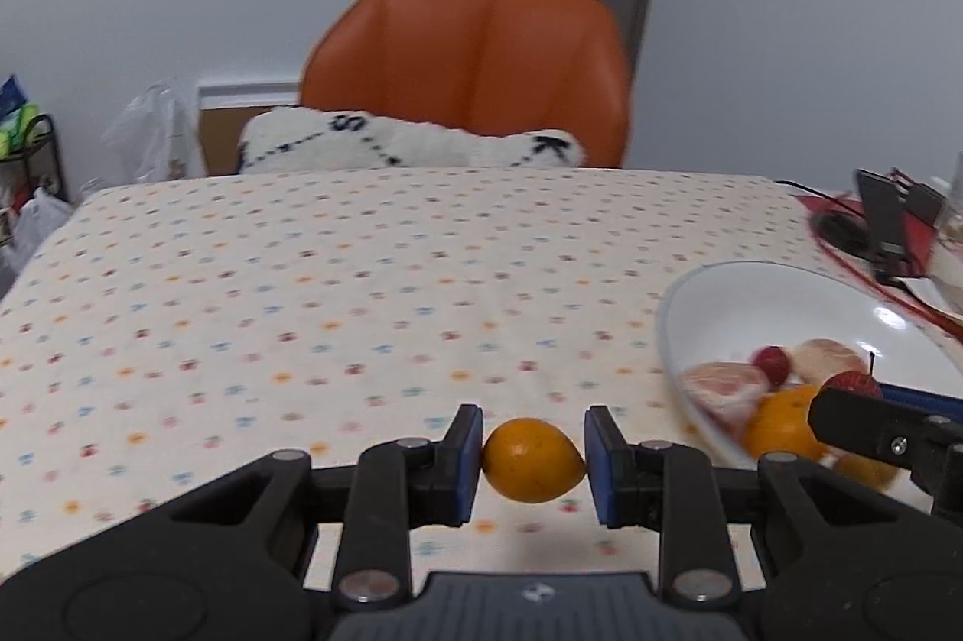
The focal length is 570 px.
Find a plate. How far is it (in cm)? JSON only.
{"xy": [731, 309], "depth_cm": 33.0}
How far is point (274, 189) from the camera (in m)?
0.427
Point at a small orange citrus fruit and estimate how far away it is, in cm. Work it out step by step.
Pixel: (531, 461)
Endpoints: (495, 489), (564, 434)
Size in the image = √((564 − 495)² + (489 − 434)²) = 88 px
True size ≈ 2.3 cm
Distance = focal length × true size ÷ size in the image = 570 × 2.3 ÷ 88 = 14.9 cm
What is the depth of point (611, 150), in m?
0.720
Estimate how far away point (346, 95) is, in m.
0.751
